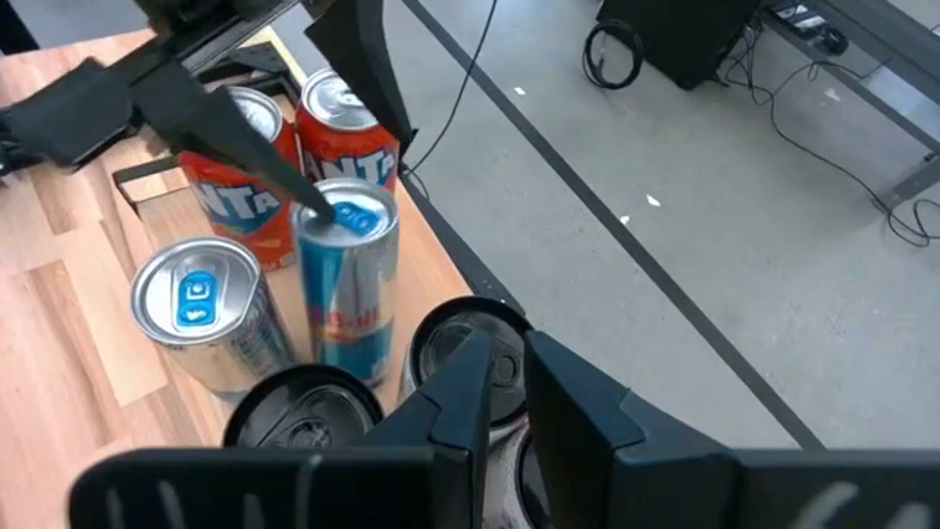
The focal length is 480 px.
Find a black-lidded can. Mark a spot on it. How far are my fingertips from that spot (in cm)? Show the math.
Where the fingertips would meet: pixel (512, 350), depth ≈ 10.9 cm
Black-lidded can: pixel (312, 409), depth ≈ 16.9 cm
Forward = object depth − fingertip depth = 16.9 − 10.9 = 6.0 cm
Right of the fingertips ≈ -6.5 cm
Down from the fingertips ≈ 3.1 cm
Straight-line distance = √(forward² + right² + down²) = √(6.0² + (-6.5)² + 3.1²) = 9.4 cm
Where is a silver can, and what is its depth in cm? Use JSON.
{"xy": [203, 310], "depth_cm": 19.7}
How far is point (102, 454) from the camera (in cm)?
40.3
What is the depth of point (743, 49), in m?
2.30
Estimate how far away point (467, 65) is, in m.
2.06
